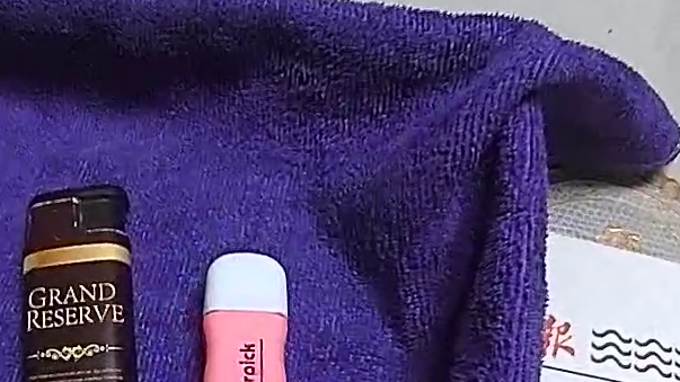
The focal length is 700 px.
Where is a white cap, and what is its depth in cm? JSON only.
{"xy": [240, 282], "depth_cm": 13.4}
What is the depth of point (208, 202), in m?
0.156
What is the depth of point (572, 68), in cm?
12.4
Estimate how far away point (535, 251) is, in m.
0.113
